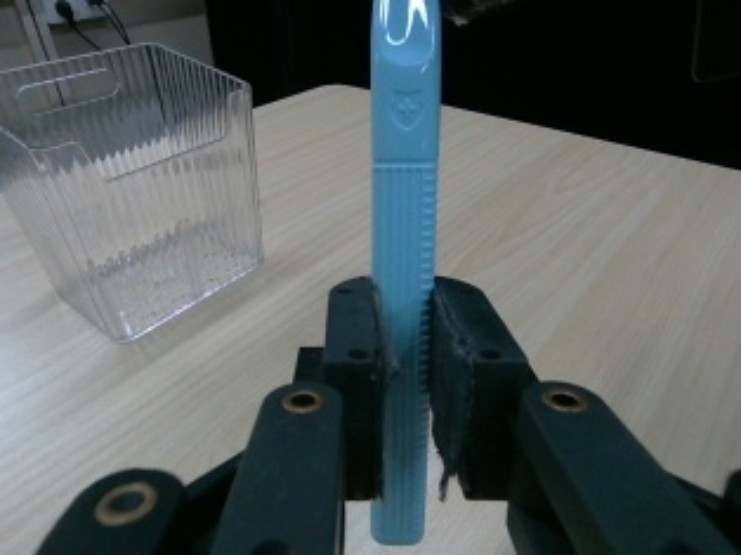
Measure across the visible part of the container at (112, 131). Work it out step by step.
True span ≈ 14.1 cm
Opposite edges: (80, 58), (210, 294)
Span in pixels = sqrt((210 - 80)^2 + (294 - 58)^2) = 269 px
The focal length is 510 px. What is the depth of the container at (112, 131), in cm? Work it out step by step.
Depth = focal length * true span / span in pixels = 510 * 14.1 / 269 = 26.7 cm
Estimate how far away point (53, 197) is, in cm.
20.5
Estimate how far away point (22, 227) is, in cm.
26.1
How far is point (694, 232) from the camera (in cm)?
34.2
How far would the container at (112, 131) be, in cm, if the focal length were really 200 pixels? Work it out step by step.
Depth = focal length * true span / span in pixels = 200 * 14.1 / 269 = 10.5 cm
